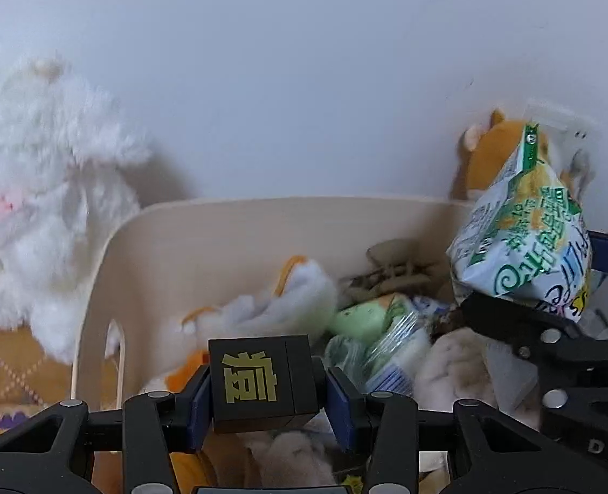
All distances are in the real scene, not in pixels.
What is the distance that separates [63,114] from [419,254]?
261mm

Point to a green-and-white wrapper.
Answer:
(380,336)

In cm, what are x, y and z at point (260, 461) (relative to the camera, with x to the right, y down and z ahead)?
(-2.0, 10.3, 17.3)

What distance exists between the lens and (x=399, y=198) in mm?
273

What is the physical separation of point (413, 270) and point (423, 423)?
21.1 cm

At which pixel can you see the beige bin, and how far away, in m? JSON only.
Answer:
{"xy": [218, 228], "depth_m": 0.254}

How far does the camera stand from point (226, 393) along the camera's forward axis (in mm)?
120

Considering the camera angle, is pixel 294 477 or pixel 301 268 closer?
pixel 294 477

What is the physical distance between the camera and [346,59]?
12.31 inches

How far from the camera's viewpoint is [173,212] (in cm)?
23.7

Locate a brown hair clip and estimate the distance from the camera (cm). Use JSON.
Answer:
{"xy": [396, 266], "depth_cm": 29.1}

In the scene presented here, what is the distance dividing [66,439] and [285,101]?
0.310 metres

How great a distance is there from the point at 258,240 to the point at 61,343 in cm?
15.6

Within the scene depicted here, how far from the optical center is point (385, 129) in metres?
0.363

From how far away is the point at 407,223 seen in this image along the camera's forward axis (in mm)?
282

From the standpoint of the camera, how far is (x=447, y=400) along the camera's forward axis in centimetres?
16.0

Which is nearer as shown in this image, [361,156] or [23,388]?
[23,388]

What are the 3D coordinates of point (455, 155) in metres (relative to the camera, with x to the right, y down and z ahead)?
(0.158, -0.098, 0.392)

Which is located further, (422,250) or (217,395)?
(422,250)

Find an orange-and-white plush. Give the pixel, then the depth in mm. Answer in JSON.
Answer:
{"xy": [272, 299], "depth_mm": 267}

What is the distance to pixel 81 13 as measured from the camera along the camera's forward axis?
233mm

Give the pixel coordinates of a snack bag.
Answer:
(526, 246)

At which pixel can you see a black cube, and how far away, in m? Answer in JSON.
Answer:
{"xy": [262, 383], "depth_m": 0.124}
